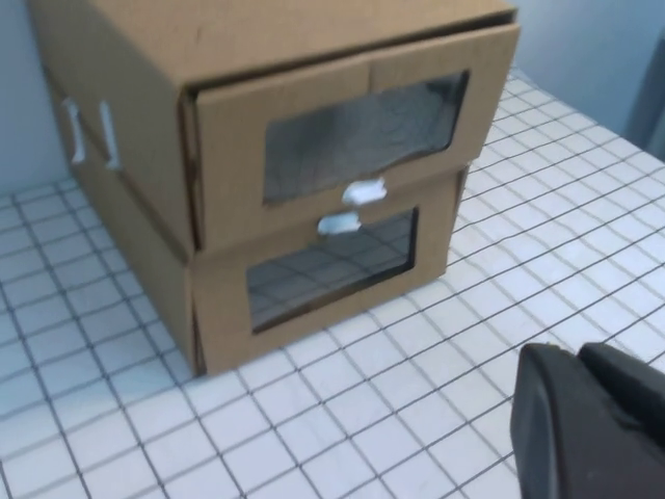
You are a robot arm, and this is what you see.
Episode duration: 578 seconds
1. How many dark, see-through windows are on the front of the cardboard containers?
There are two windows.
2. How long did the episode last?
The episode lasted 578 seconds.
3. When you look at this picture and think about how far things are from the camera, which would you say is nearer, the spot at (173, 185) or the spot at (346, 333)?
the spot at (173, 185)
4. How far is the spot at (351, 179) beyond the spot at (522, 389) as seen from the camera in centimetres?
37.1 centimeters
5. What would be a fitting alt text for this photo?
Brown cardboard containers with clear front panels sit on a white grid-lined surface, with part of a dark gripper at the lower right.
6. Find the distance between the spot at (346, 333) and the shoe box at (353, 136). Give it in centimetres.
20.5 centimeters
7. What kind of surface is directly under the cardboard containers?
A white tiled surface
8. What depth does the camera see the shoe box at (353, 136) at in centimetres?
46.1 centimeters
